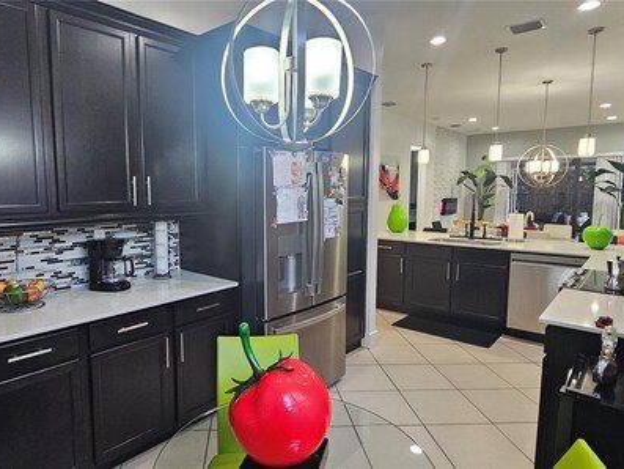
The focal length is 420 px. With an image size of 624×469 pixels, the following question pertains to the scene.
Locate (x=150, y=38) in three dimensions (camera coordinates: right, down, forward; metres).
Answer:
(-0.92, -1.11, 2.26)

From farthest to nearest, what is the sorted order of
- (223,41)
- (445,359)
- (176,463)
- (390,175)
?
(390,175) > (445,359) > (223,41) > (176,463)

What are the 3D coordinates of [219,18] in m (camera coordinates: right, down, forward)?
(-0.66, -1.52, 2.88)

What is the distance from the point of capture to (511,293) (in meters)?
4.18

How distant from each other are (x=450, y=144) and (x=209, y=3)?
26.7 feet

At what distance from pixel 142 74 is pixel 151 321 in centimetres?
136

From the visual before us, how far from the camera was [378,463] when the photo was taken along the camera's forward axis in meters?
1.50

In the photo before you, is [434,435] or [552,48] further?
[552,48]

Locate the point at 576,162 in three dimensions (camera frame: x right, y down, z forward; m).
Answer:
(5.62, -1.55, 9.88)

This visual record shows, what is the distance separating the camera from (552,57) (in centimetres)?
475

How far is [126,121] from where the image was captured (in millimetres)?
2180

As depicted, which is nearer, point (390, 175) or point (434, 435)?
point (434, 435)

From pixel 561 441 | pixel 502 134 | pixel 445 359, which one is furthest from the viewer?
pixel 502 134

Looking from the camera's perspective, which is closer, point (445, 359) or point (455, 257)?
point (445, 359)

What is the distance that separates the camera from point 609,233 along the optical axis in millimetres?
4272

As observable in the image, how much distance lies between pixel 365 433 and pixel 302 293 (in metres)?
1.14

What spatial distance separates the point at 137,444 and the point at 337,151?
7.53 ft

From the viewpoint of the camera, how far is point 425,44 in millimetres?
4157

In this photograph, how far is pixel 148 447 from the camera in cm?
217

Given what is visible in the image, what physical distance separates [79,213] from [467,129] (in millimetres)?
9435

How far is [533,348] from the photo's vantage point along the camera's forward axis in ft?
13.2

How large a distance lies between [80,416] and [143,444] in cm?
44

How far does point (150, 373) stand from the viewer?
211 centimetres
